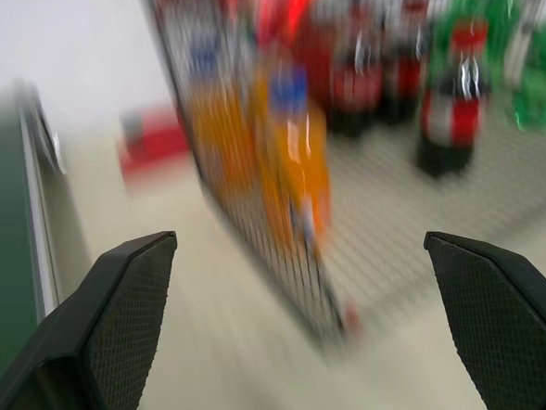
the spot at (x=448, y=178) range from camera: 40.0 cm
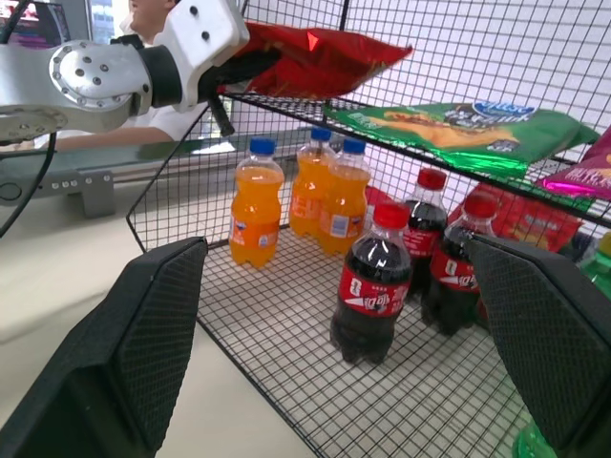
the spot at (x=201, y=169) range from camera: 63.5 cm
